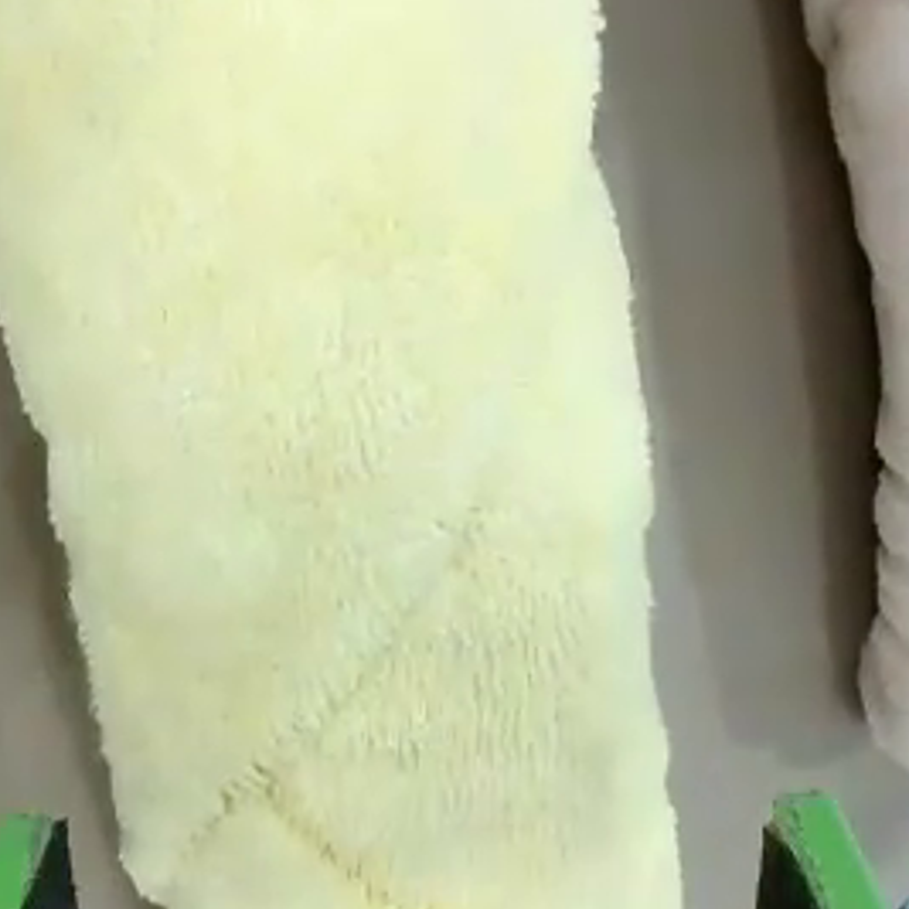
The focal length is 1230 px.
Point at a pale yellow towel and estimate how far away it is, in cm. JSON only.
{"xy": [331, 437], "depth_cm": 12.7}
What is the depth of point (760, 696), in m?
0.275
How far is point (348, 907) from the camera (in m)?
0.143
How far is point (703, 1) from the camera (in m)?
0.234
